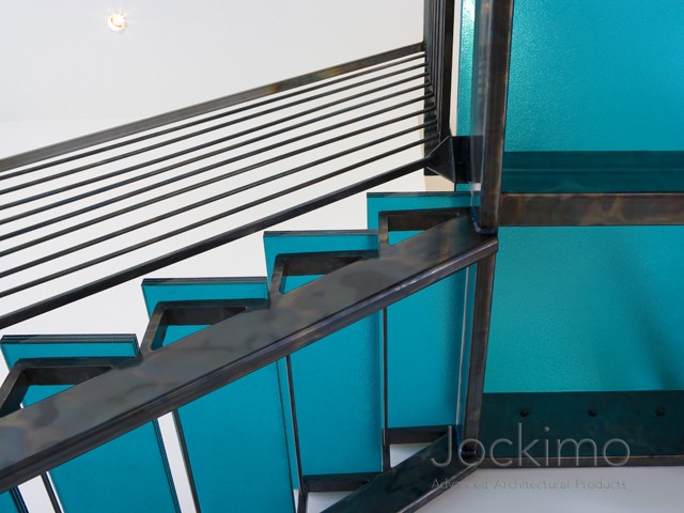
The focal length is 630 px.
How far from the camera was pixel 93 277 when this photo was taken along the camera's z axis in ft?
11.9

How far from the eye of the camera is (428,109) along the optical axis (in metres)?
2.02

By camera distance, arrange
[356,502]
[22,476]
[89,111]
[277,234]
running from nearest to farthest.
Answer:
[22,476] → [277,234] → [356,502] → [89,111]

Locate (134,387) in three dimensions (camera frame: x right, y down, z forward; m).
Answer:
(-0.26, 0.16, 0.77)

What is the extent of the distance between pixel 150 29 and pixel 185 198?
135 cm

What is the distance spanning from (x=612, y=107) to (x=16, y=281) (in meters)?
3.39

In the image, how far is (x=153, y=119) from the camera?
6.22ft

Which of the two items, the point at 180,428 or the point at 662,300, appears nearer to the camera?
the point at 180,428

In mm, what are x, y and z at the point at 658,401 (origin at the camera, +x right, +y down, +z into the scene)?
(745, 340, 1479)

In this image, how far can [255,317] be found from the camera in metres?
0.86

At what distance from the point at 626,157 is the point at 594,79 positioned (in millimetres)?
165

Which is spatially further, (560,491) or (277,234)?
(560,491)

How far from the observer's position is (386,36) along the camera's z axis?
4789mm

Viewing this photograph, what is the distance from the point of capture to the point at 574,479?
131 centimetres

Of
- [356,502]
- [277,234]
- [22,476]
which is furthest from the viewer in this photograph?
[356,502]

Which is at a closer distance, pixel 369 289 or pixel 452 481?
pixel 369 289

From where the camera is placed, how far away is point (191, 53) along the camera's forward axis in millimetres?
4730

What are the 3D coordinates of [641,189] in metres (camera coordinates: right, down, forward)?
(0.47, -0.10, 0.98)

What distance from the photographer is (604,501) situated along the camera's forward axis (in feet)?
4.16

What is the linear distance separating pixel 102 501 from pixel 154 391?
520mm

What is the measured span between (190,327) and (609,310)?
3.16 ft

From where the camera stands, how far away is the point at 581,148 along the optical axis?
1.26 m

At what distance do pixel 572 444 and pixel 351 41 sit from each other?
4.03 m
